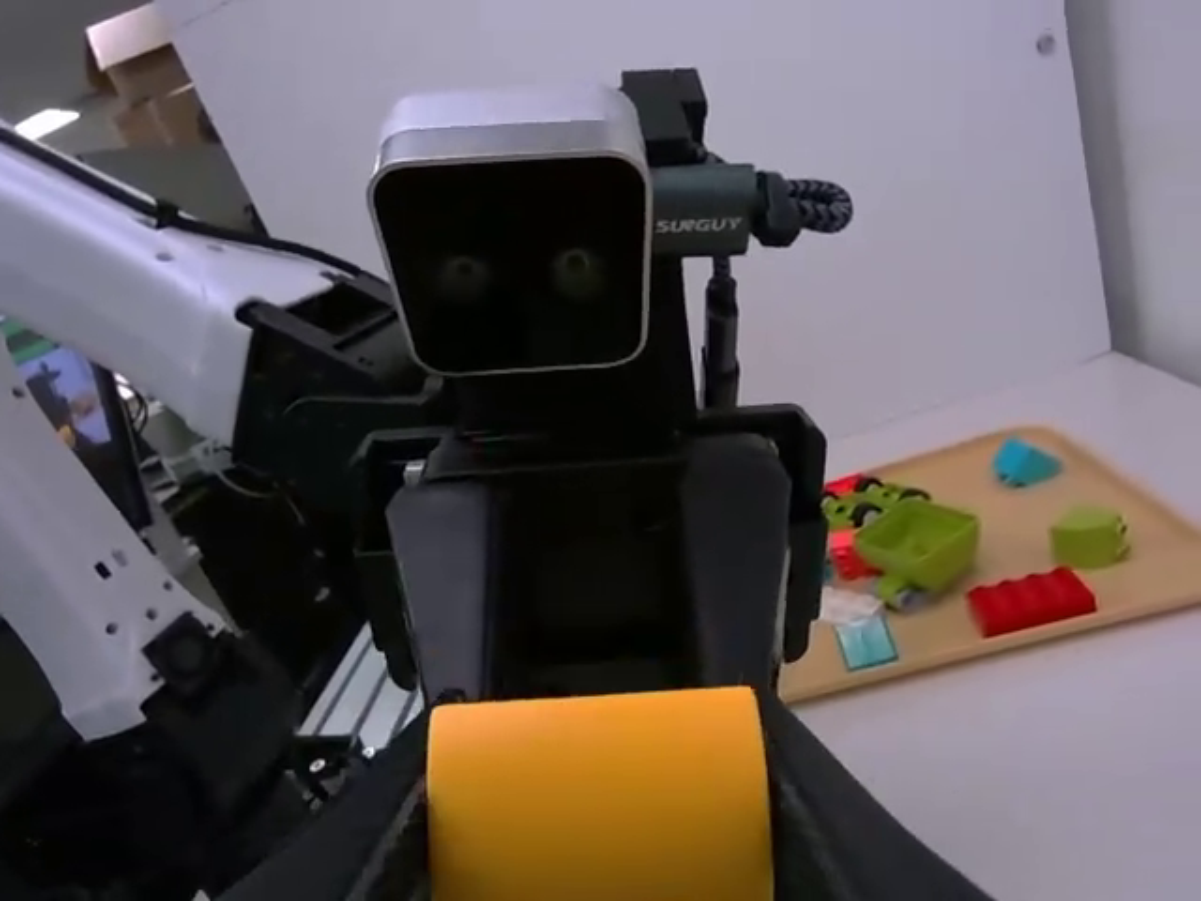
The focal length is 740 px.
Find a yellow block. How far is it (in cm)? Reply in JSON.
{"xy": [620, 796], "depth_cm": 6.9}
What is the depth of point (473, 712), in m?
0.074
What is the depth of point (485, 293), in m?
0.124
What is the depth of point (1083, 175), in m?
0.678
